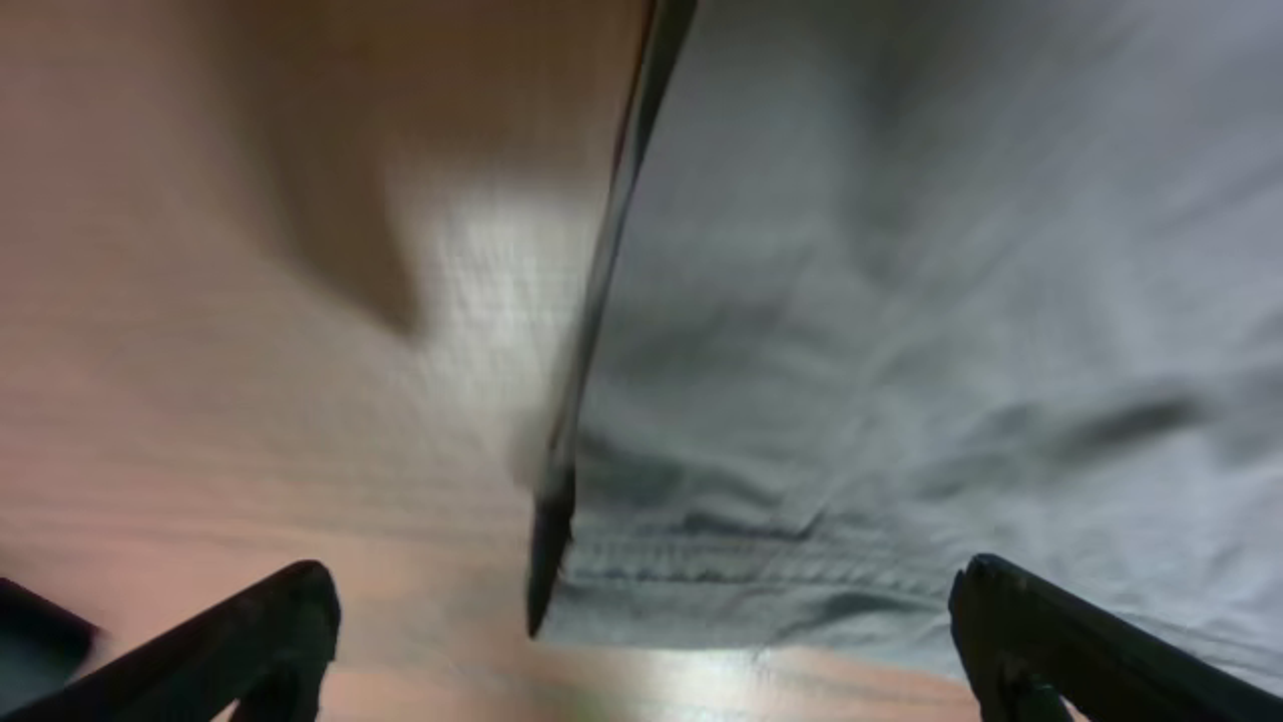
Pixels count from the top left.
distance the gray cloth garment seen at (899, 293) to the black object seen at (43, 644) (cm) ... 20.9
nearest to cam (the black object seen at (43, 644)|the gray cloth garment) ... gray cloth garment
